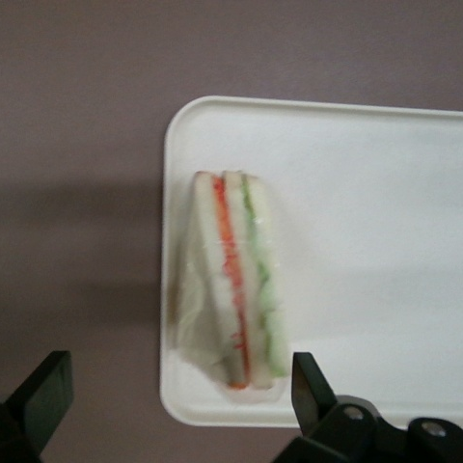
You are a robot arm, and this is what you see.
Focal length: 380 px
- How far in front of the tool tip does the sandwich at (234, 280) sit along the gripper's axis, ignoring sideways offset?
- For the fingertips to be even with the sandwich at (234, 280), the arm must advance 7 cm.
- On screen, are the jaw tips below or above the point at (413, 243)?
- In the photo, the jaw tips are below the point at (413, 243).
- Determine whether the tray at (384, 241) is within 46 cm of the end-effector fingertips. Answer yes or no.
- Yes
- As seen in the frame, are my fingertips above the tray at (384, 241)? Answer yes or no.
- No.
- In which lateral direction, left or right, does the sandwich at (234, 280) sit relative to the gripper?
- In this image, the sandwich at (234, 280) sits on the gripper's right.
